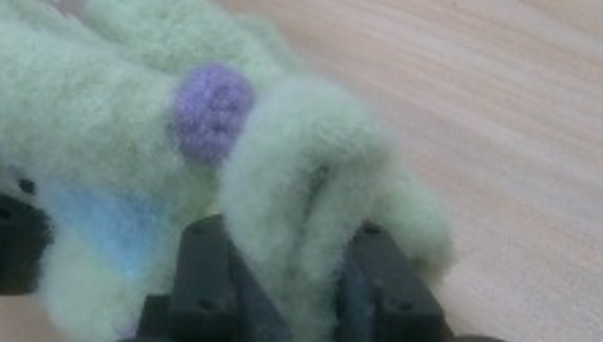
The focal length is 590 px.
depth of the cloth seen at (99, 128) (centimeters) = 9.2
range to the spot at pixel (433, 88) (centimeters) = 16.9
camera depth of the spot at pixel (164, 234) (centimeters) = 9.3
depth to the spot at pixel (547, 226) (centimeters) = 13.9
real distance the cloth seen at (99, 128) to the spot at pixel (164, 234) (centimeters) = 2.0
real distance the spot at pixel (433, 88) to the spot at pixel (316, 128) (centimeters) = 9.5
